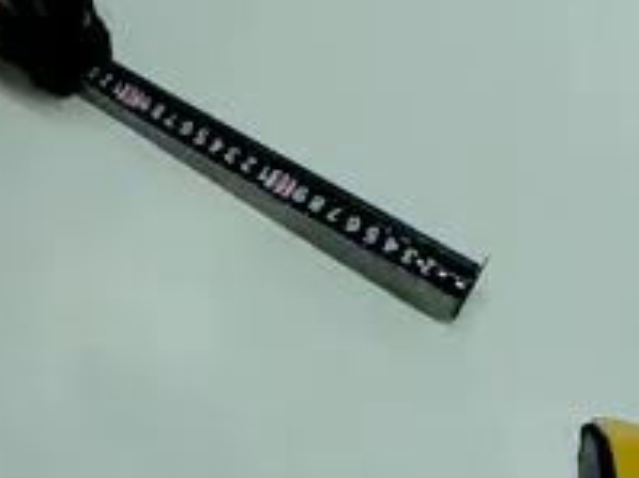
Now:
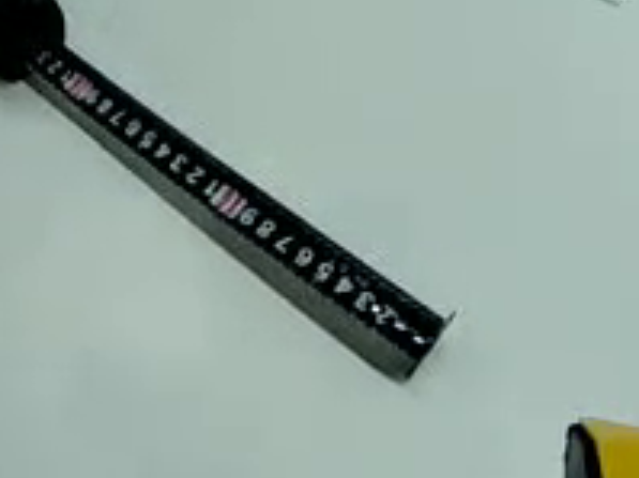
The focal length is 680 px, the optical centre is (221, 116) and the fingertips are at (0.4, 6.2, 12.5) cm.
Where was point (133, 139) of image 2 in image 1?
[188, 138]
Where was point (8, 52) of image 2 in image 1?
[59, 70]
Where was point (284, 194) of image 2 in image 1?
[325, 173]
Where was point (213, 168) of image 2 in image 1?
[264, 156]
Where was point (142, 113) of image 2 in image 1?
[194, 114]
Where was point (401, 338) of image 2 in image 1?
[445, 284]
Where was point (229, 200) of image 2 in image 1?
[282, 182]
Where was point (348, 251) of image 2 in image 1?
[389, 215]
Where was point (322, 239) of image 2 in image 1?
[367, 206]
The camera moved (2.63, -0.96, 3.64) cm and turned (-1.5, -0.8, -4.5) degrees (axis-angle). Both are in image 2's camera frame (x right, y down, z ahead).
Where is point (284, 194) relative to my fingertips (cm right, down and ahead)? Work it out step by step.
In image 1: (325, 173)
Lens distortion: small
Without the rotation = (325, 173) rotated by (1.5, 0.8, 4.5) degrees = (330, 164)
Disparity in x = 330 - 284 = 46 px
Pixels from centre = 330 - 221 = 109 px
Depth = (focal length × move right - pixels from centre × move ahead) / disparity = (680 × 2.63 - 109 × 3.64) / 46 = (1788.4 - 396.76) / 46 = 1391.64 / 46 = 30.3 cm
Right of the camera = (x - centre x) × depth / focal length = (284 - 221) × 30.3 / 680 = 2.8 cm
Down from the camera = (y - centre y) × depth / focal length = (194 - 116) × 30.3 / 680 = 3.5 cm
From the fingertips = (right, down, depth) - fingertips = (2.8, 3.5, 30.3) - (0.4, 6.2, 12.5) = (2.4, -2.7, 17.8) cm
Between the fingers? no
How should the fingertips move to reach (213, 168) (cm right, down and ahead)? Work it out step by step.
In image 1: (264, 156)
Lens distortion: small
Without the rotation = (264, 156) rotated by (1.5, 0.8, 4.5) degrees = (271, 142)
Disparity in x = 271 - 213 = 58 px
Pixels from centre = 271 - 221 = 50 px
Depth = (focal length × move right - pixels from centre × move ahead) / disparity = (680 × 2.63 - 50 × 3.64) / 58 = (1788.4 - 182) / 58 = 1606.4 / 58 = 27.7 cm
Right of the camera = (x - centre x) × depth / focal length = (213 - 221) × 27.7 / 680 = -0.3 cm
Down from the camera = (y - centre y) × depth / focal length = (168 - 116) × 27.7 / 680 = 2.1 cm
From the fingertips = (right, down, depth) - fingertips = (-0.3, 2.1, 27.7) - (0.4, 6.2, 12.5) = (-0.7, -4.1, 15.2) cm
Between the fingers? no
